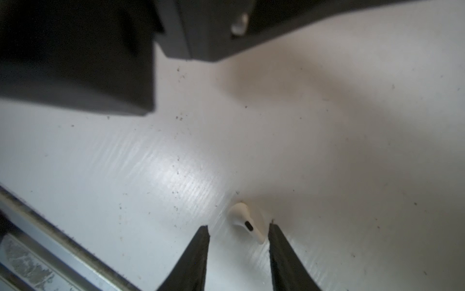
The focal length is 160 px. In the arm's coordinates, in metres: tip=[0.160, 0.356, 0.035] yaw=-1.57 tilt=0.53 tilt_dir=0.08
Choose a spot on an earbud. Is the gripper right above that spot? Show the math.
Earbud: pixel (239, 211)
Spot straight below the gripper: (238, 219)
Offset right in the image ≈ 0.001 m
Offset up in the image ≈ 0.005 m
Image right, in the arm's axes = (cos(yaw), sin(yaw)) = (cos(-1.57), sin(-1.57)) = (0.001, -1.000)
Image up, in the arm's axes = (-sin(yaw), cos(yaw)) = (1.000, 0.001)
Move = offset right · image right + offset up · image up = 0.001 · (0.001, -1.000) + 0.005 · (1.000, 0.001) = (0.005, -0.001) m
New position = tip + move = (0.160, 0.356) + (0.005, -0.001) = (0.165, 0.355) m
Length of the move = √(0.005² + (-0.001)²) = 0.005 m
Lined up (within 0.02 m)? 0.005 < 0.02, so yes
